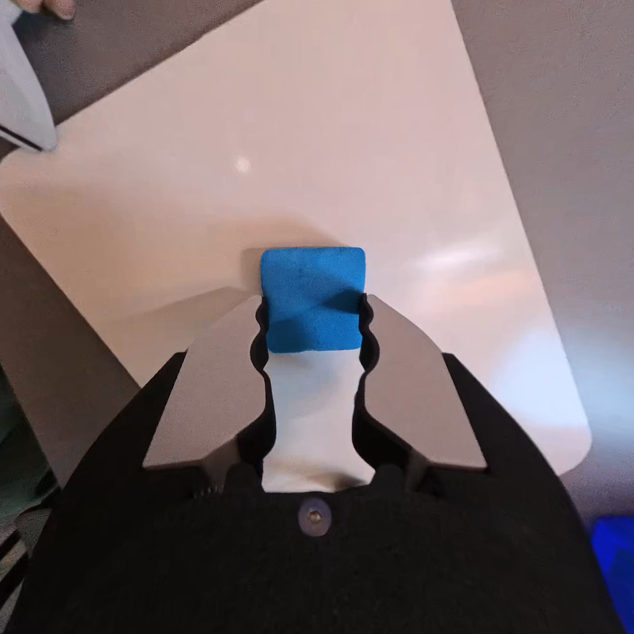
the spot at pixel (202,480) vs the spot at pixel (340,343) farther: spot at pixel (340,343)
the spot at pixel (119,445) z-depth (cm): 6.5
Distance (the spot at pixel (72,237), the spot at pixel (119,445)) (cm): 12.6
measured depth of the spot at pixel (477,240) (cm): 15.9
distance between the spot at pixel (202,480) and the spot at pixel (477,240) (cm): 16.9
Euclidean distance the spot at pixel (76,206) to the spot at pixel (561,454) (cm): 32.9
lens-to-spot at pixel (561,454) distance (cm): 19.9
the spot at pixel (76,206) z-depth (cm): 13.6
